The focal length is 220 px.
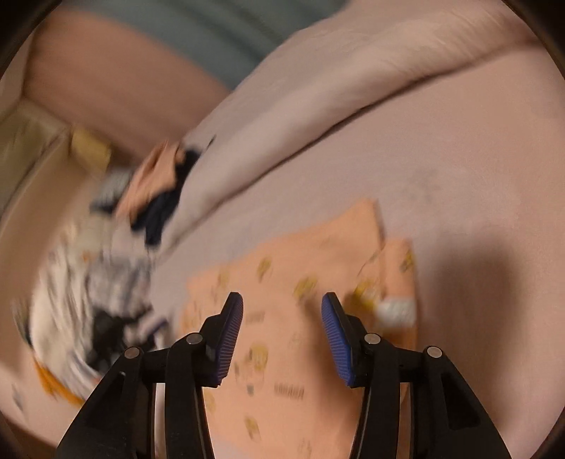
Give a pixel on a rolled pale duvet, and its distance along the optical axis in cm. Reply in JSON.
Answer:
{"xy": [317, 106], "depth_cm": 19.5}

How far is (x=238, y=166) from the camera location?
277 millimetres

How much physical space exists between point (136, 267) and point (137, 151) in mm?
687

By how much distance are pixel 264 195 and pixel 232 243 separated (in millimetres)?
76

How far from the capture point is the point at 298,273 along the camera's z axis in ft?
0.56

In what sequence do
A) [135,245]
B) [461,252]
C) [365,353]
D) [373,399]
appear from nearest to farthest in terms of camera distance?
1. [373,399]
2. [365,353]
3. [461,252]
4. [135,245]

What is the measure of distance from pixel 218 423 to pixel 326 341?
0.15 meters

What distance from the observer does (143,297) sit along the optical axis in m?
0.55

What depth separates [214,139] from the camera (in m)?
0.45

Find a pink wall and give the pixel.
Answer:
(106, 81)

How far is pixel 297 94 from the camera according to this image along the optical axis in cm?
21.1

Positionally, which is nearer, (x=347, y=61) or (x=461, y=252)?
(x=461, y=252)

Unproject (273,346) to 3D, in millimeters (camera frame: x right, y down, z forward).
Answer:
(-7, 80, 154)

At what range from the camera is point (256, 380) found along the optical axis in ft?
0.49

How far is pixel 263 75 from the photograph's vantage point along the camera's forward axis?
460 mm

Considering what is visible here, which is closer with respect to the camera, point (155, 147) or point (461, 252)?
point (461, 252)

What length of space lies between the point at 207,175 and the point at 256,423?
33.5cm

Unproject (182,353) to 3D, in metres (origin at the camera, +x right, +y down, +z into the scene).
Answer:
(-0.036, 0.040, 0.065)

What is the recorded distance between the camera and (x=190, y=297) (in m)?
0.30
